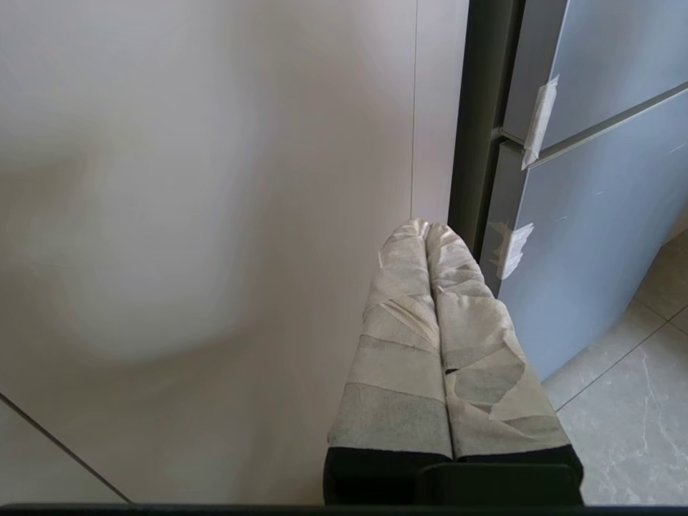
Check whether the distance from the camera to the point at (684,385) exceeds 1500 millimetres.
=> No
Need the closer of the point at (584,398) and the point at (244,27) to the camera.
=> The point at (244,27)
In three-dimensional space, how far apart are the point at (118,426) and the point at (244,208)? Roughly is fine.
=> 279 millimetres
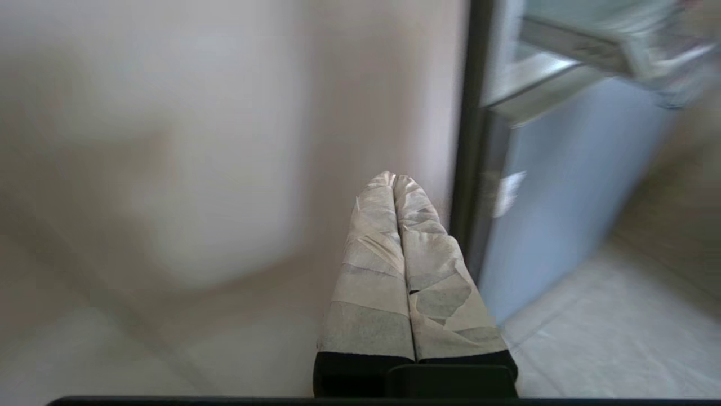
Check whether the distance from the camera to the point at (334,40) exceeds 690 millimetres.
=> No
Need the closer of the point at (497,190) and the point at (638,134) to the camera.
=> The point at (497,190)
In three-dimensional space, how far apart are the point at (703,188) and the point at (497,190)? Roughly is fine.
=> 1337 millimetres
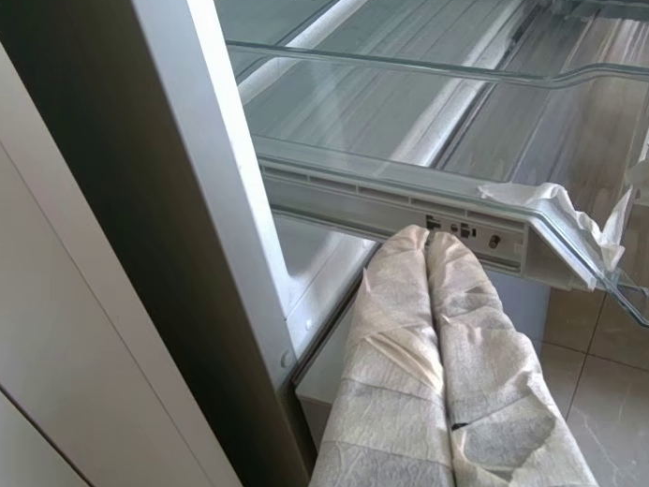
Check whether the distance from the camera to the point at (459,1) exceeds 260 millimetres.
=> Yes
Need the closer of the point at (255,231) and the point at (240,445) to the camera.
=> The point at (255,231)
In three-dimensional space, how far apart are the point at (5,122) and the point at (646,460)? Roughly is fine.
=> 1183 millimetres
